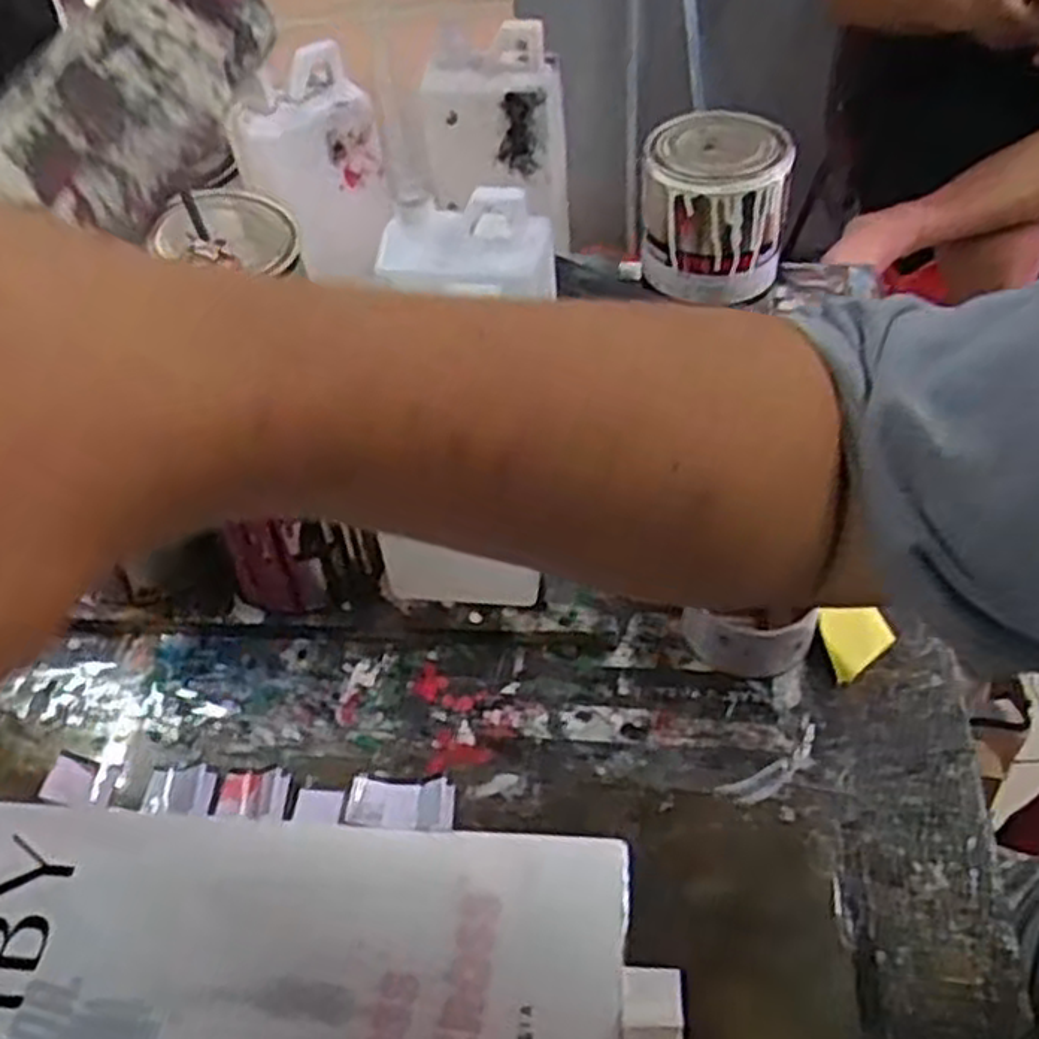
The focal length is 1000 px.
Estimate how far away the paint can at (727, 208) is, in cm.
77.4
